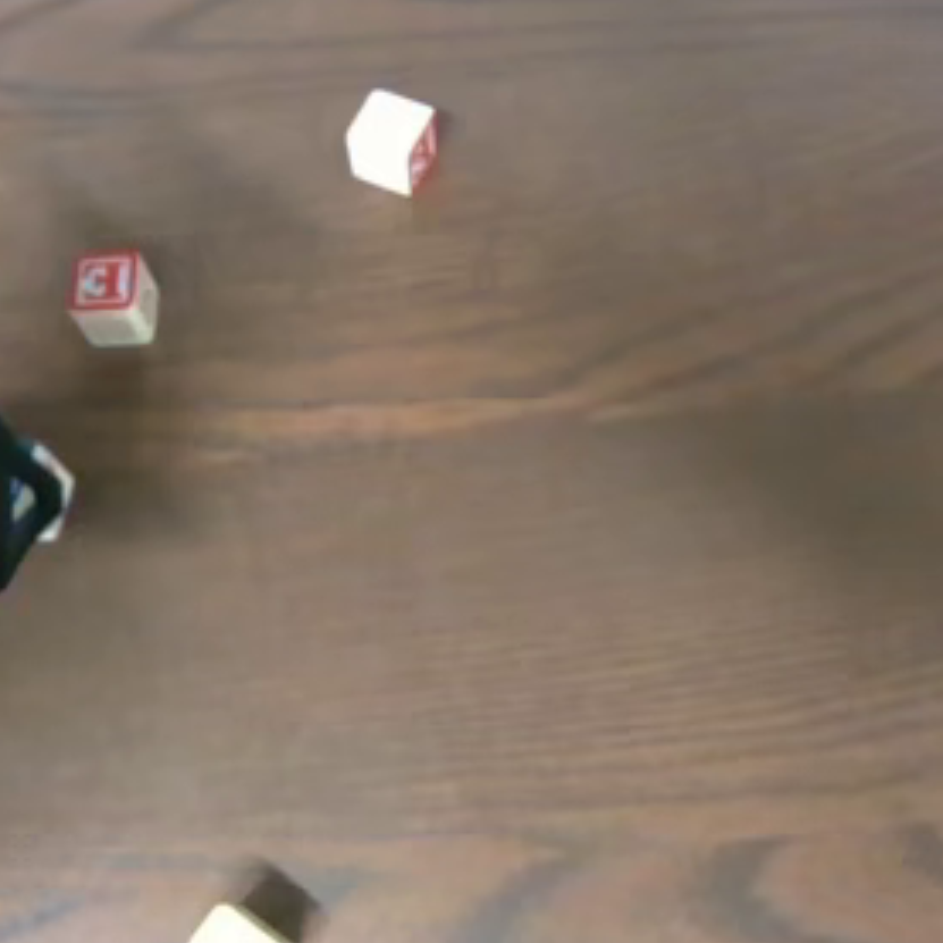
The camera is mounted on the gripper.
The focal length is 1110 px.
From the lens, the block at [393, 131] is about 49.4 centimeters away.
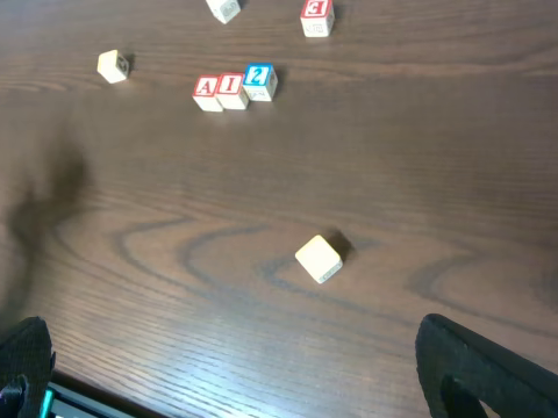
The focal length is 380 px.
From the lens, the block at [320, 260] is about 33.5 centimeters away.
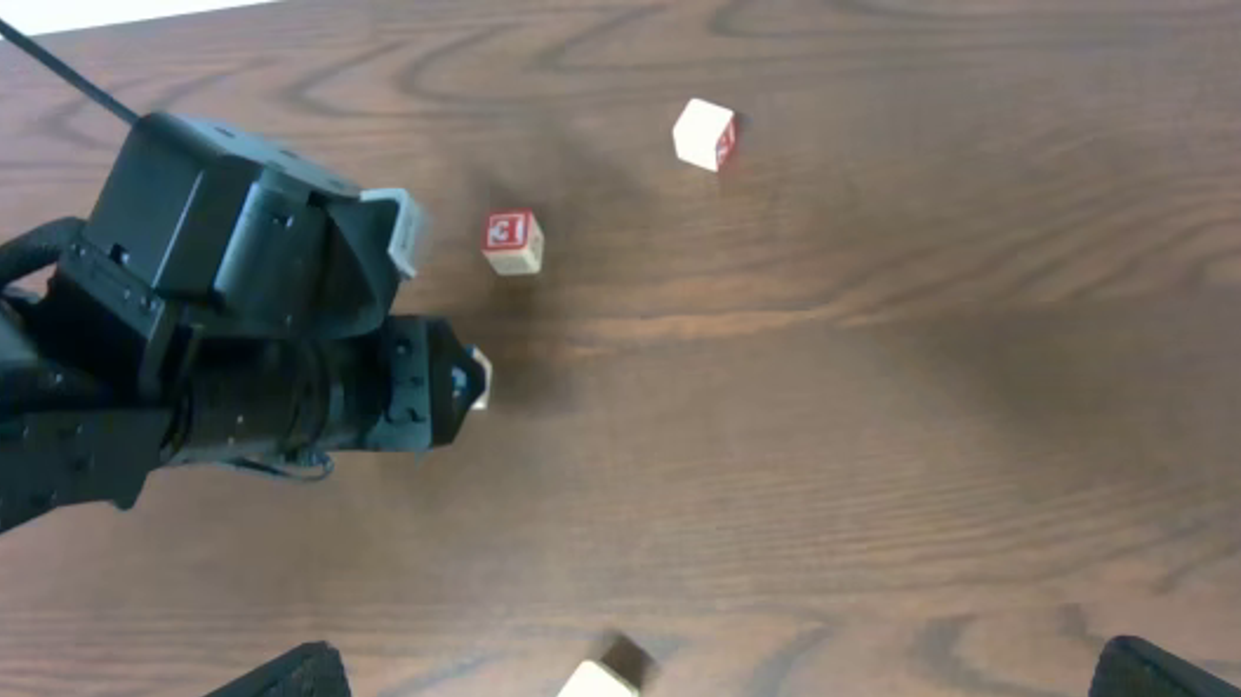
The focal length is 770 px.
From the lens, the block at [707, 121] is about 49.7 centimeters away.
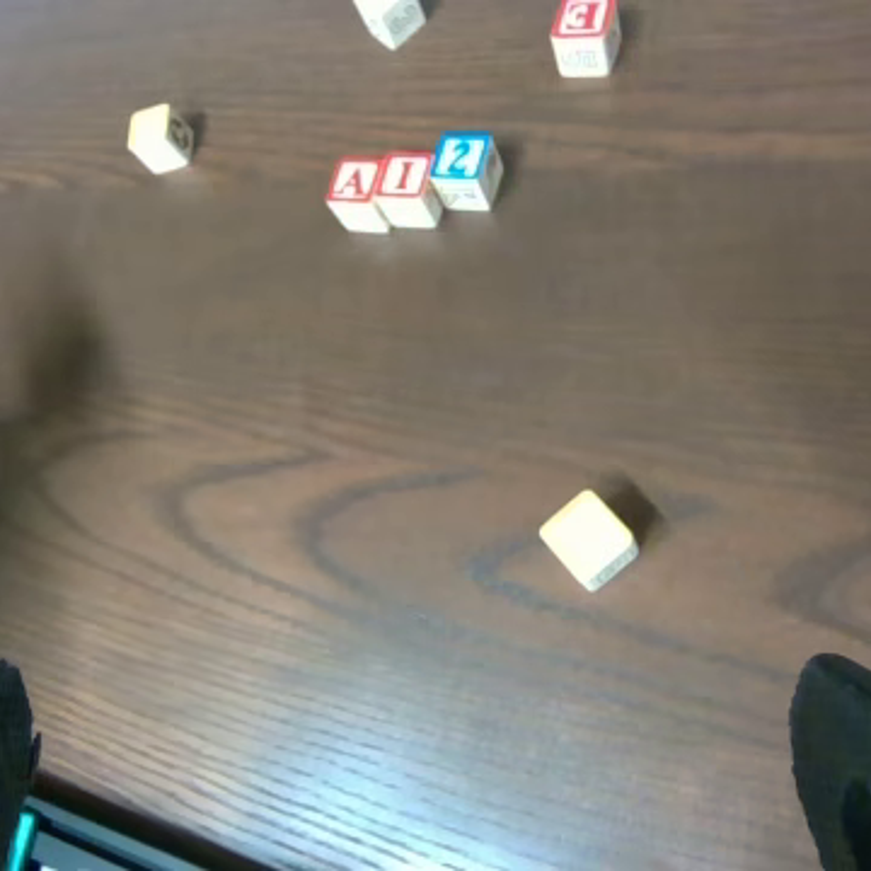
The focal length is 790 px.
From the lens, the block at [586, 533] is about 33.7 centimeters away.
